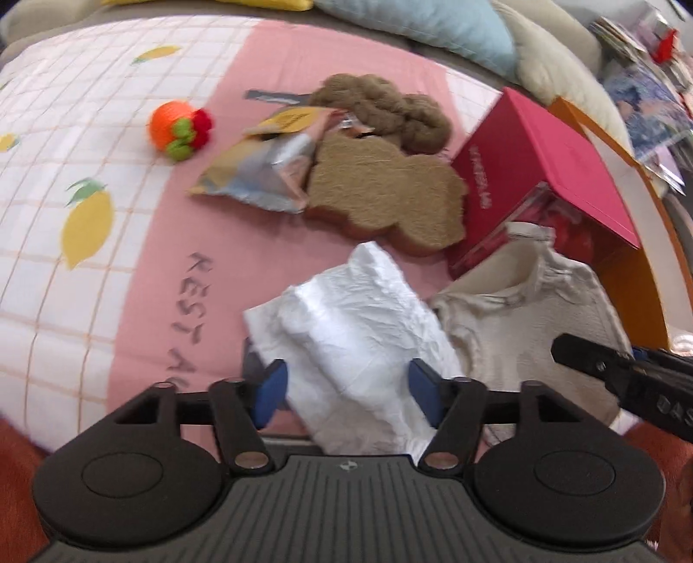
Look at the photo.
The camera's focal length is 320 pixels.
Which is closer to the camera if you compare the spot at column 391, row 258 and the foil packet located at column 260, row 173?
foil packet located at column 260, row 173
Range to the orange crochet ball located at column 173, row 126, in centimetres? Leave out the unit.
18.9
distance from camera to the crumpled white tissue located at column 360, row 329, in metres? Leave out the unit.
0.147
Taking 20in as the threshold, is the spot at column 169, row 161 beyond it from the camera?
no
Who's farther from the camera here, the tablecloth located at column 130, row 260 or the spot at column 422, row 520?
tablecloth located at column 130, row 260
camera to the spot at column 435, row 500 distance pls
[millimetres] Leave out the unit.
47
